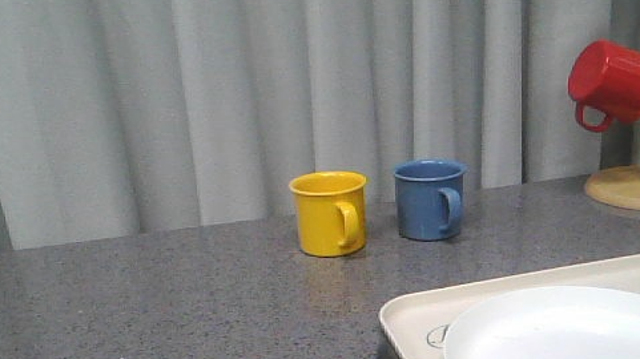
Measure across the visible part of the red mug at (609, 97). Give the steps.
Real span ≈ 8.8 cm
Opposite edges: (600, 130), (625, 48)
Apparent span = √((625 − 600)² + (130 − 48)²) = 86 px
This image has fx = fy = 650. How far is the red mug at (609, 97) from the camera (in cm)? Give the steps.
Distance from the camera = focal length × real span / apparent span = 650 × 8.8 / 86 = 66.5 cm
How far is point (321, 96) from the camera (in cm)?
73.3
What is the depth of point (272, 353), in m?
0.47
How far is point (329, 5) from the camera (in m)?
0.70
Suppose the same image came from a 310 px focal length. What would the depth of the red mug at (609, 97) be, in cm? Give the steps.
Distance from the camera = focal length × real span / apparent span = 310 × 8.8 / 86 = 31.7 cm
